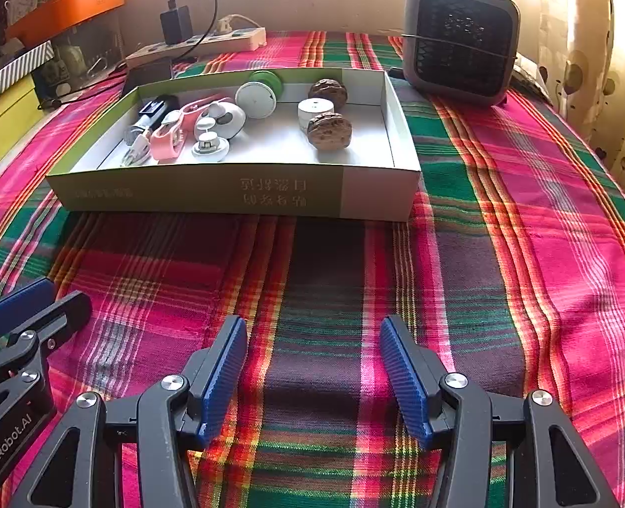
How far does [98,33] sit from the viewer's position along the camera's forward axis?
389mm

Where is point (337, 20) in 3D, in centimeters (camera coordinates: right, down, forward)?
(4.9, -44.8, 46.4)

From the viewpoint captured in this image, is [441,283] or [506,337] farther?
[441,283]

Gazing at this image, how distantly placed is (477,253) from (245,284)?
0.397 ft

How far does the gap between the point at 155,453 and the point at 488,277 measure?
0.512ft

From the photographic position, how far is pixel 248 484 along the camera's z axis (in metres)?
0.087

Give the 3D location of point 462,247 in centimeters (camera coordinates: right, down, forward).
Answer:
(8.0, -0.3, 15.1)

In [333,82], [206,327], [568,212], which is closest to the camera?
[206,327]

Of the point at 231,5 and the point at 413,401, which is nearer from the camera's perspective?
the point at 413,401

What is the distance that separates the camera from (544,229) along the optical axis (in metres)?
0.157

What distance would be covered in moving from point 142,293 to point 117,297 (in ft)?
0.051

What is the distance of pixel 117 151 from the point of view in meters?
0.218

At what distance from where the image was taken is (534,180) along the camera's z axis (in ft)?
0.619

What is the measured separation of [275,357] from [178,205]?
10.1cm

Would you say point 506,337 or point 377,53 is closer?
point 506,337

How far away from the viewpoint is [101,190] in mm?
152

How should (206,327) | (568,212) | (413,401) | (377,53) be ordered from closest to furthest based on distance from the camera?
(413,401) → (206,327) → (568,212) → (377,53)

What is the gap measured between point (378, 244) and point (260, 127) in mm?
140

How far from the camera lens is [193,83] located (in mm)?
234

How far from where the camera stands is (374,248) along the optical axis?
5.97 inches

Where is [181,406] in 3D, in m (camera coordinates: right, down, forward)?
(-0.036, 0.042, 0.071)

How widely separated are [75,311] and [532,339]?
0.726 ft

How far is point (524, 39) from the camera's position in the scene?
0.399 meters
